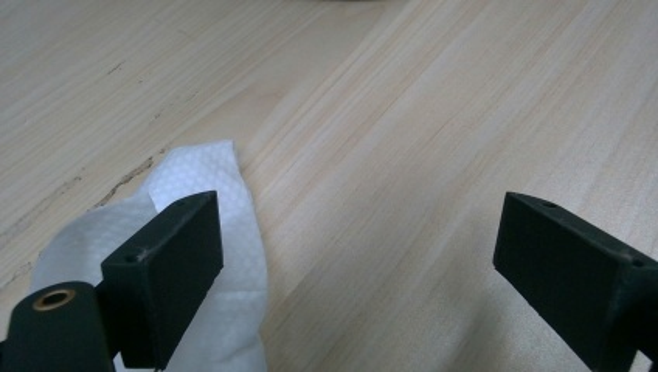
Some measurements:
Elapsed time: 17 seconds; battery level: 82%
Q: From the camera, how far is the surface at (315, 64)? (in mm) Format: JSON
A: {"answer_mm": 176}
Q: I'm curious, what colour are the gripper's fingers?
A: Black, or very dark
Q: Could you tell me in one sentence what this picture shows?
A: A crumpled white tissue lies on a light wood-grain surface, with two dark gripper fingers reaching in from the left and right.
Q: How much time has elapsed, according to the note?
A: 17 seconds
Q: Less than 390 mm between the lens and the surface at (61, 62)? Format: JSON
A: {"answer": true}
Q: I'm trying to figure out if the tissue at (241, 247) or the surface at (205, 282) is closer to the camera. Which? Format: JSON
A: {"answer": "surface at (205, 282)"}
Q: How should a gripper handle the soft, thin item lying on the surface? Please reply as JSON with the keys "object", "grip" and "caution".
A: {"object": "tissue", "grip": "pinch a raised fold gently", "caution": "avoid pulling hard, as it may tear"}
